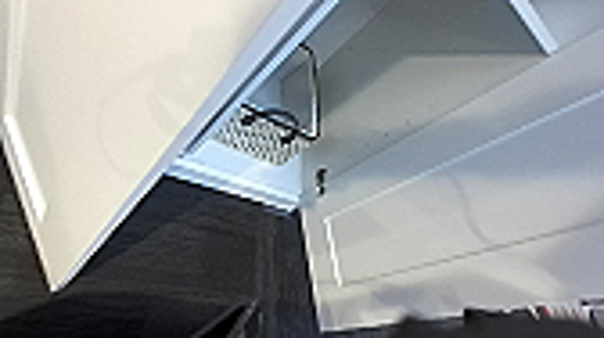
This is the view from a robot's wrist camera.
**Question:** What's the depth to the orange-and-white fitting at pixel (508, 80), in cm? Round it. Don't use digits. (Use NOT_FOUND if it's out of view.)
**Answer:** NOT_FOUND

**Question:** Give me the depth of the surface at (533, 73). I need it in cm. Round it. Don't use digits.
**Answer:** Fifty-eight centimetres

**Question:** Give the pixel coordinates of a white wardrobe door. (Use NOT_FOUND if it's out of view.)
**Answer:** (116, 109)

